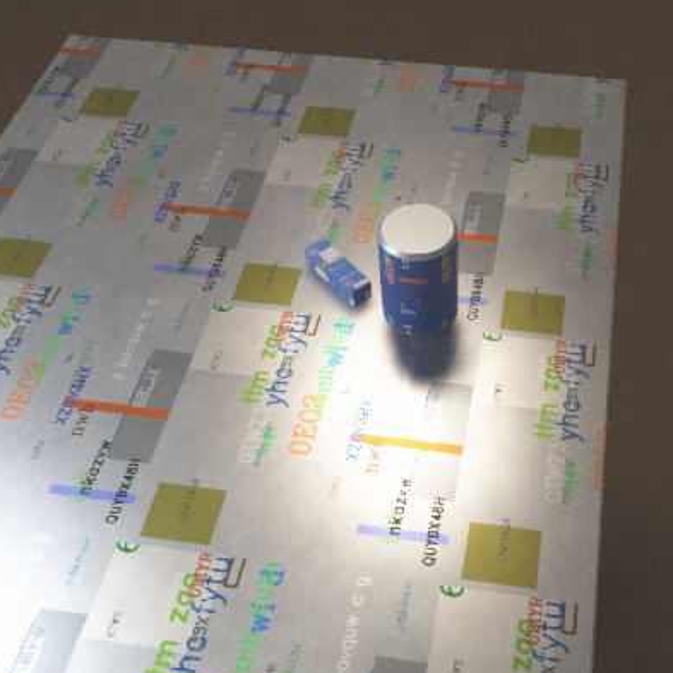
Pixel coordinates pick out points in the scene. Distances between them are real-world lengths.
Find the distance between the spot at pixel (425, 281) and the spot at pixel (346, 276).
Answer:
About 0.11 m.
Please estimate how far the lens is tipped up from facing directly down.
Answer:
About 41 degrees.
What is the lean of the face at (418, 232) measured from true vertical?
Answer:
About 90 degrees.
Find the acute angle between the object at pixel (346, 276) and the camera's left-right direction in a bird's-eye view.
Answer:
About 54 degrees.
